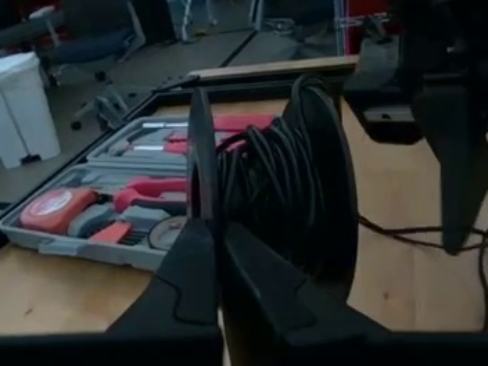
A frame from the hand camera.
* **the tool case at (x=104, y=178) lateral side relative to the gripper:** left
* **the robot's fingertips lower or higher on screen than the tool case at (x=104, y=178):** lower
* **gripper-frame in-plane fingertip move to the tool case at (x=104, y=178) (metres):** 0.09 to the left; 0.11 down
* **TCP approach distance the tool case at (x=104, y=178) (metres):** 0.32
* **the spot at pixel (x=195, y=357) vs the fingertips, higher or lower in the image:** lower
